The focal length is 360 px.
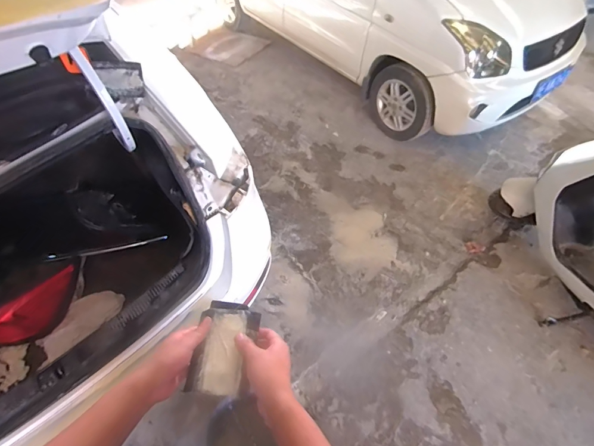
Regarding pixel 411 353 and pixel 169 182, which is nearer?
pixel 169 182

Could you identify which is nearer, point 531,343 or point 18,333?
point 18,333

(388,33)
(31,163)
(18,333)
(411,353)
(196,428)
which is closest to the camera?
(31,163)

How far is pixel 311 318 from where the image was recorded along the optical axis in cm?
193.8

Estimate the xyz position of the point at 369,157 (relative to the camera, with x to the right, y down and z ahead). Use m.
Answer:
(0.553, -0.505, 2.799)

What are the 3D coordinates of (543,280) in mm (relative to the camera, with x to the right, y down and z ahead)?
(1382, 324, 2103)

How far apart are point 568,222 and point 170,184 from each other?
1.918 m

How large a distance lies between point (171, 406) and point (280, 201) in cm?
134.9

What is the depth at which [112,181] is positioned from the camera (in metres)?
1.411

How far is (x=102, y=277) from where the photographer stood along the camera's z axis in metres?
1.241

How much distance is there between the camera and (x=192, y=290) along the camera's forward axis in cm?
111.8

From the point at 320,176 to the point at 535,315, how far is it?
1523mm

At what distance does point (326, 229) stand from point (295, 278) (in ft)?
1.323

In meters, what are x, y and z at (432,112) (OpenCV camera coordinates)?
(0.942, -0.765, 2.564)

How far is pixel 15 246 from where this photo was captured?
4.332 ft

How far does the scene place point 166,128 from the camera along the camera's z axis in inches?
38.29

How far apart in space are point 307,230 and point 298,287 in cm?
39.9

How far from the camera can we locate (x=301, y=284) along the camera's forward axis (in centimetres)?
201.6

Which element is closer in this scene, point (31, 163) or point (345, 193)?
point (31, 163)

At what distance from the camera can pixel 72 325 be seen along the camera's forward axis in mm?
1131

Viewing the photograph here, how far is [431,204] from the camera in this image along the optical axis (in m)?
2.507

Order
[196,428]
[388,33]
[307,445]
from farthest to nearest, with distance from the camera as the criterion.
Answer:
[388,33], [196,428], [307,445]

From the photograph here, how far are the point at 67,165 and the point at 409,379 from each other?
1766mm
